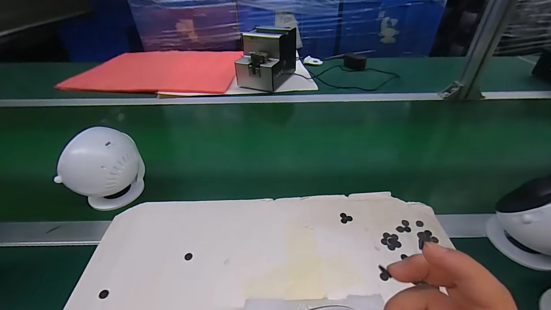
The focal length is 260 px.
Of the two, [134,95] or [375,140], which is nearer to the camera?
[134,95]

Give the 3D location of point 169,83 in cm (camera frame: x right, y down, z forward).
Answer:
(-34.9, -23.4, 85.1)

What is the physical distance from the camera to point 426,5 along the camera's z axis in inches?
39.54

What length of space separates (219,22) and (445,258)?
1.139 m

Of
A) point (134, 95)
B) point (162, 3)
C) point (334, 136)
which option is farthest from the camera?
point (334, 136)

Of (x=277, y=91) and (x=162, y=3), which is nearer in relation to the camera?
(x=277, y=91)

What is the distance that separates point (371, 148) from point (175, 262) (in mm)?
1017

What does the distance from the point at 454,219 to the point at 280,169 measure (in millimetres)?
964

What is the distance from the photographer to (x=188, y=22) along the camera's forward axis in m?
1.048

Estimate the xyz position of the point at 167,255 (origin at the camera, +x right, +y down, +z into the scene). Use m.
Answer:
(-0.146, 0.136, 0.353)

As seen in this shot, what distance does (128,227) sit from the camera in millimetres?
379

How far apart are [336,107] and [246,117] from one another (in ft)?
1.420

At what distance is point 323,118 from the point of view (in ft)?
4.119

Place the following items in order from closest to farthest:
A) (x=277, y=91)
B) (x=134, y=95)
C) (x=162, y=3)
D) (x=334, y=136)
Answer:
(x=277, y=91)
(x=134, y=95)
(x=162, y=3)
(x=334, y=136)

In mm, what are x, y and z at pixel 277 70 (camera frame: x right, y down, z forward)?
(7, -249, 766)

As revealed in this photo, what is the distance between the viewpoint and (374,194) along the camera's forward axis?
431mm

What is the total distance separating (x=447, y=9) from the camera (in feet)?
4.292

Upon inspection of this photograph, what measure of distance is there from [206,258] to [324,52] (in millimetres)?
1013

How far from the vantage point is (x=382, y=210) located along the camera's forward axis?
40.9cm

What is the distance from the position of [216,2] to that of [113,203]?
885mm

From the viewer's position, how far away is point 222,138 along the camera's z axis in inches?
50.62

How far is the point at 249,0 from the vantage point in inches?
40.00

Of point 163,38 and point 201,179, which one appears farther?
point 201,179
